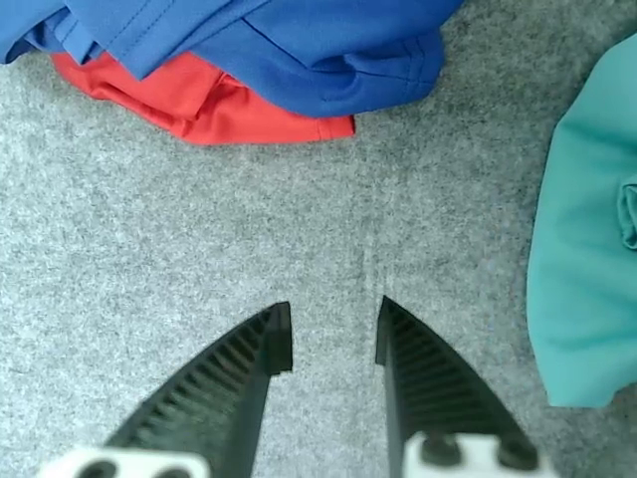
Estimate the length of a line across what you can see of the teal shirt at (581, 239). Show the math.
Real span ≈ 15.2 cm
Edge pixels: (581, 90), (581, 406)
Span in pixels = 406 − 90 = 316 px
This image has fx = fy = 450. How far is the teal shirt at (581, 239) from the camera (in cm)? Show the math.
Depth = focal length × real span / span in pixels = 450 × 15.2 / 316 = 21.6 cm
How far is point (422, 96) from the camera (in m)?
0.218
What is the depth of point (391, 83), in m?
0.208
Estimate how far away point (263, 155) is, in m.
0.236
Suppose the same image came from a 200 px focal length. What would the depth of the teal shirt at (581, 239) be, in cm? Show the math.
Depth = focal length × real span / span in pixels = 200 × 15.2 / 316 = 9.6 cm
